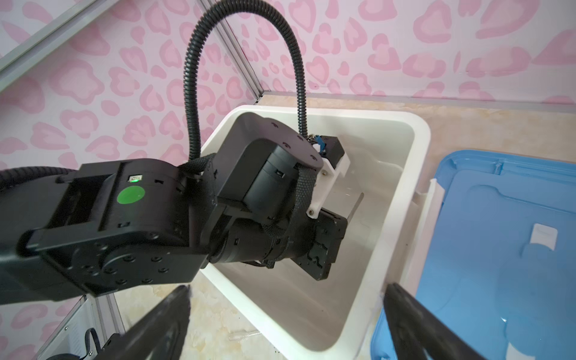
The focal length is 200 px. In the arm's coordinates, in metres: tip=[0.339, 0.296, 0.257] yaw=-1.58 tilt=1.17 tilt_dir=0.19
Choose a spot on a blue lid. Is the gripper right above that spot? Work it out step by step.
Blue lid: pixel (496, 288)
Where the gripper would land: (361, 327)
Gap right in the image ≈ 0.161 m
Gap up in the image ≈ 0.030 m
Image right, in the arm's axes = (cos(yaw), sin(yaw)) = (cos(-1.58), sin(-1.58)) = (-0.009, -1.000)
Image up, in the arm's axes = (-sin(yaw), cos(yaw)) = (1.000, -0.009)
Move = gap right × image right + gap up × image up = 0.161 × (-0.009, -1.000) + 0.030 × (1.000, -0.009) = (0.029, -0.161) m
Goal = tip + move = (0.339, 0.296) + (0.029, -0.161) = (0.368, 0.135) m
Distance to move = √(0.029² + (-0.161)²) = 0.164 m
Lined up (within 0.02 m)? 0.164 ≥ 0.02, so no
